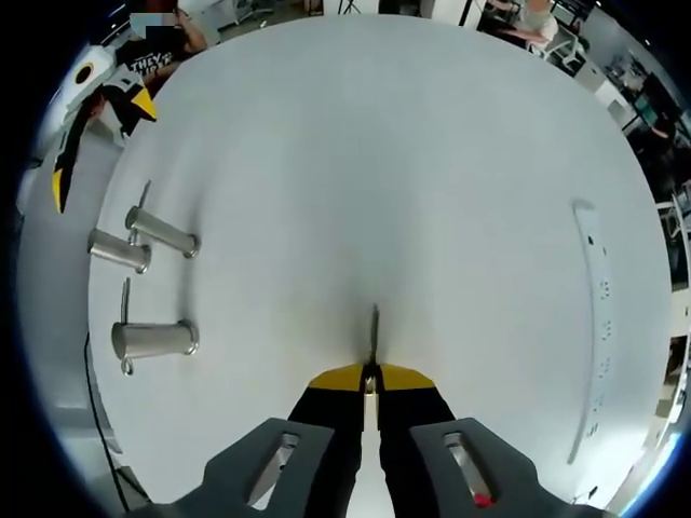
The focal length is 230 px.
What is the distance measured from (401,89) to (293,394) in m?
0.262

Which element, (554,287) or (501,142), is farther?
(501,142)

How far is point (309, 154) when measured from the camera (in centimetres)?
15.0

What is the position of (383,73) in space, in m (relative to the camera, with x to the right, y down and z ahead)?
(0.026, -0.196, 0.175)

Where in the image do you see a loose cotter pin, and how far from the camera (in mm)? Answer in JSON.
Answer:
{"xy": [375, 325], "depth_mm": 126}

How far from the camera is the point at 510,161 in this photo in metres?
0.153

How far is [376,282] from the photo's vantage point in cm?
13.1

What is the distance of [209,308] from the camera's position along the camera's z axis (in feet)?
0.418

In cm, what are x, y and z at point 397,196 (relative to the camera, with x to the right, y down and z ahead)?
(2.5, -4.4, 14.3)

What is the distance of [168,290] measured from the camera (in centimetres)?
12.9

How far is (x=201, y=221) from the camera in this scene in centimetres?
14.0

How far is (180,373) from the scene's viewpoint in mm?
116

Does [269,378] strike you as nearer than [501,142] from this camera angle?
Yes

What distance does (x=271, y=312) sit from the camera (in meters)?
0.127

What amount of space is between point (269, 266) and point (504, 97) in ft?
1.004

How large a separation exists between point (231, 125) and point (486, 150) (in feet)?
0.749

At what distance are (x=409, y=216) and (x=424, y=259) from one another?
0.029 meters

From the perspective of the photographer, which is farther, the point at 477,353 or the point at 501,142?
the point at 501,142
